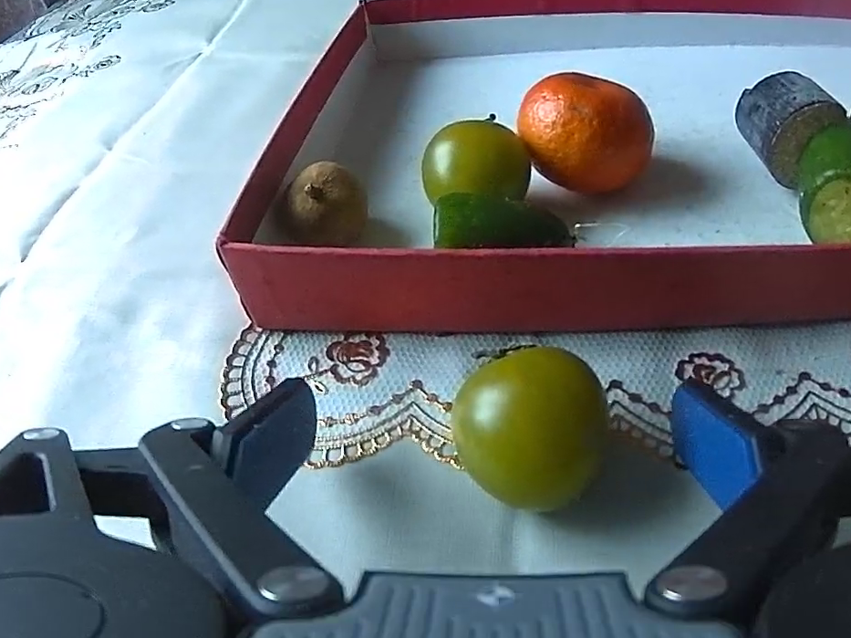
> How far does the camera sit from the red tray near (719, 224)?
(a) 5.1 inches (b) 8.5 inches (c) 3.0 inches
b
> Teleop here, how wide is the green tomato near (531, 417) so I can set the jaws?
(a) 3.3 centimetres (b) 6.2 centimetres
a
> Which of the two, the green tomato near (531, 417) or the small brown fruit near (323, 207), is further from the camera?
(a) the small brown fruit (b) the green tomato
a
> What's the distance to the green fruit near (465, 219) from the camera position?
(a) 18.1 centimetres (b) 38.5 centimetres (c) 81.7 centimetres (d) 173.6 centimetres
a
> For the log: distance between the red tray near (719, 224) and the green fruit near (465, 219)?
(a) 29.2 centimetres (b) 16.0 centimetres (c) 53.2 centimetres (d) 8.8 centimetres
d
